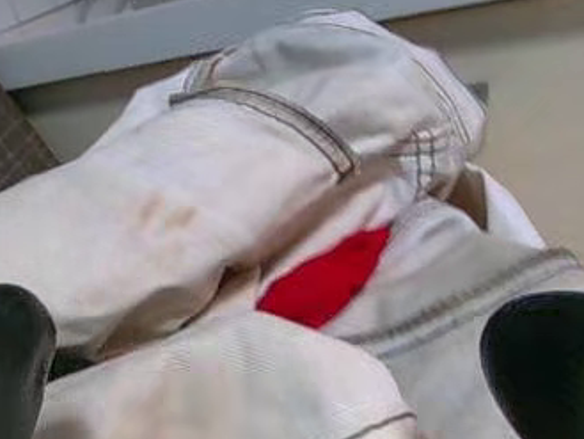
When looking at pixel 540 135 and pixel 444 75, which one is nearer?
pixel 444 75

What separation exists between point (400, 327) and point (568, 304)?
13.4cm

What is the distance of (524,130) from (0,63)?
15.00 inches

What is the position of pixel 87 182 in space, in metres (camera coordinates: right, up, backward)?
(-0.063, 0.011, -0.218)

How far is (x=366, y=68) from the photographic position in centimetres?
28.3

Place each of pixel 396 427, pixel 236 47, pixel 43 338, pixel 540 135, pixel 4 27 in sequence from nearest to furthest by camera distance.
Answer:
pixel 43 338, pixel 396 427, pixel 236 47, pixel 540 135, pixel 4 27

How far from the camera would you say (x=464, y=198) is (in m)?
0.311

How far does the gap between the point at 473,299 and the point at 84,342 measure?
11.6 centimetres

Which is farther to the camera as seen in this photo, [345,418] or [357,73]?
[357,73]

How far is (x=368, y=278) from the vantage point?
263mm

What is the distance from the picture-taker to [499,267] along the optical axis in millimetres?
233

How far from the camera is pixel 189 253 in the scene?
22.3cm

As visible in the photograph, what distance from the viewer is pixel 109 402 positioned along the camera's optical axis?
14.6 centimetres

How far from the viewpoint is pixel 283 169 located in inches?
9.76

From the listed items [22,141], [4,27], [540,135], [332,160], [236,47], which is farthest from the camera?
[4,27]

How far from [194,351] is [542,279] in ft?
0.376

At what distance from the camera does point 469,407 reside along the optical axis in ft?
0.616

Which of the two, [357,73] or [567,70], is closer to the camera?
[357,73]

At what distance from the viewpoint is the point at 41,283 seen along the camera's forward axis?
20.0 cm

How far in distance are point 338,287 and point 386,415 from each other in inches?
4.47

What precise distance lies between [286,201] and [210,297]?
44 millimetres

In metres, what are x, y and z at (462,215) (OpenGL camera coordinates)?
(0.065, 0.001, -0.293)

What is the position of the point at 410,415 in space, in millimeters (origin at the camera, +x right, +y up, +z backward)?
(23, -39, -145)
